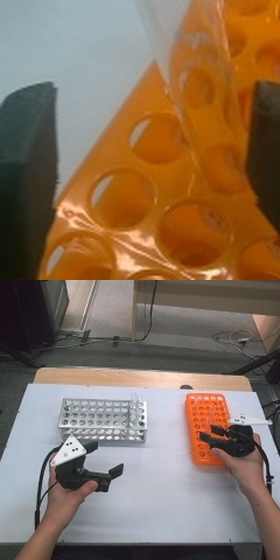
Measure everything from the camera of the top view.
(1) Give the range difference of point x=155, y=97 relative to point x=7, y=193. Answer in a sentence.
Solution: Point x=155, y=97 is 77 millimetres farther back.
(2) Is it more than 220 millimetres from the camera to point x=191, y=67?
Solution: no
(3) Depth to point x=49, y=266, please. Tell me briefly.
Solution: Approximately 122 millimetres.
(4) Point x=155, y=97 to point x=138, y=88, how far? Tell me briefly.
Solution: Just about 7 millimetres.
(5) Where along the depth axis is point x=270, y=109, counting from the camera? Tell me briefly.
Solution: Around 88 millimetres.
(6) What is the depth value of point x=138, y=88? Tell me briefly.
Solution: Approximately 152 millimetres.
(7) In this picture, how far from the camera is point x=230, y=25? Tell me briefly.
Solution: About 162 millimetres from the camera.
